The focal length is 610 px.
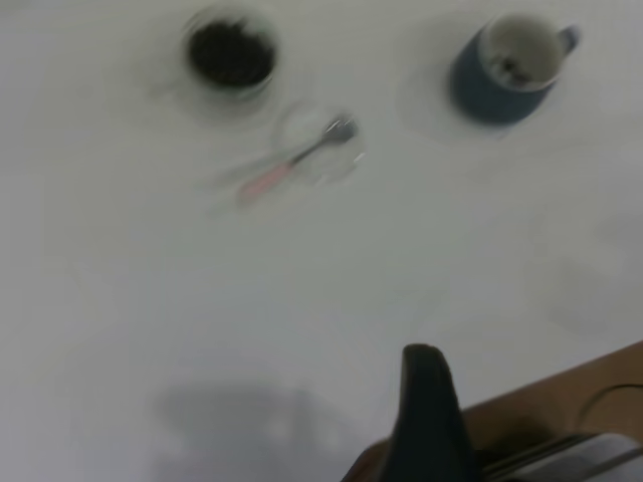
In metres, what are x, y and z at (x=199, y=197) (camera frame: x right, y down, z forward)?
(-0.122, -0.048, 0.584)

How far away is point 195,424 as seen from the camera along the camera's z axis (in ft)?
1.790

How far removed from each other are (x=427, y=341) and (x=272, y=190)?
0.680 ft

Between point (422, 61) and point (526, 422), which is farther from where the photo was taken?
point (422, 61)

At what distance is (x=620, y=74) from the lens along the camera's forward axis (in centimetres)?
66.3

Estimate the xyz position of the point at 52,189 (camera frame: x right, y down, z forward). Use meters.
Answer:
(-0.252, -0.054, 0.569)

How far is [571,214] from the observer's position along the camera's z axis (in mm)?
625

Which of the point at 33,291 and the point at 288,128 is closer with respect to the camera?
the point at 33,291

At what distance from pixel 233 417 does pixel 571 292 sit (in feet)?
1.132

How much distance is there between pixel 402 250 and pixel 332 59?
0.208 m

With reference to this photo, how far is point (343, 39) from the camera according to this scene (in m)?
0.633

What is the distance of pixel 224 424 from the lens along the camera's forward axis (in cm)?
54.8

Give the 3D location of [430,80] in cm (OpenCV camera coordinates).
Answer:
(10.5, -17.3, 63.6)

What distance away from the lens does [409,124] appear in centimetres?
62.3

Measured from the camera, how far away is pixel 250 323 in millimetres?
567

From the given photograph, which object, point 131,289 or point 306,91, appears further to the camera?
point 306,91

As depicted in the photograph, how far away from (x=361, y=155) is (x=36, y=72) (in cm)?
31.8

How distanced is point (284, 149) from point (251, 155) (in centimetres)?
3.3

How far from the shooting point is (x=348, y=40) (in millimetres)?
633

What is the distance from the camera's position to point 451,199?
0.613 metres

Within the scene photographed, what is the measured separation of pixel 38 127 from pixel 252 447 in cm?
35.5
